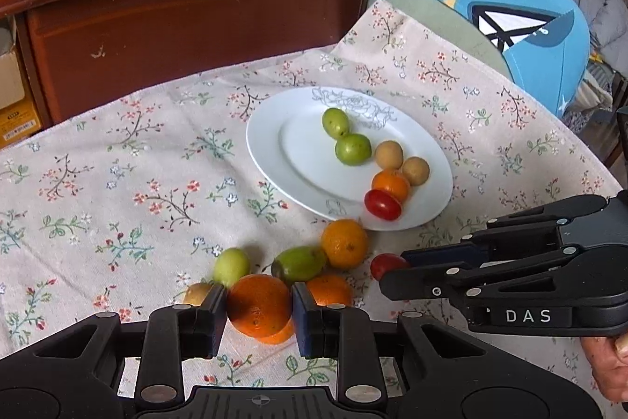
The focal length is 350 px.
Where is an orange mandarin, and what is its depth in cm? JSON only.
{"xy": [258, 303], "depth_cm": 13.8}
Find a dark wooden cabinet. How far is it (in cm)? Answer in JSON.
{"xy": [191, 24], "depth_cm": 32.9}
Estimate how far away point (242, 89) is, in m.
0.366
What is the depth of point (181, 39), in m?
0.336
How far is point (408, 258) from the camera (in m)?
0.203
